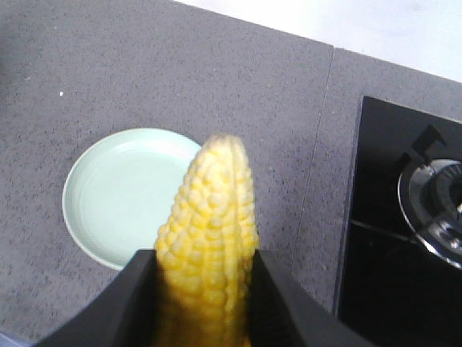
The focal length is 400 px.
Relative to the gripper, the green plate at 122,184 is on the left.
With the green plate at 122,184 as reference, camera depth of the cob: closer.
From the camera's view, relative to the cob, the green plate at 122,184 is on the left.
